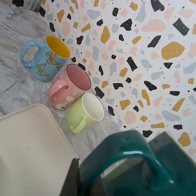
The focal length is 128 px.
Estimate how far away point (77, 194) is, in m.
0.065
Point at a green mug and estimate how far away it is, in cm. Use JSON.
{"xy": [84, 113], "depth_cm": 32.8}
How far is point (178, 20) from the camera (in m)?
0.421
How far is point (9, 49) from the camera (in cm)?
40.4
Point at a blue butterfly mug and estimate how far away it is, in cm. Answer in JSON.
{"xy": [44, 58], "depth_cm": 35.9}
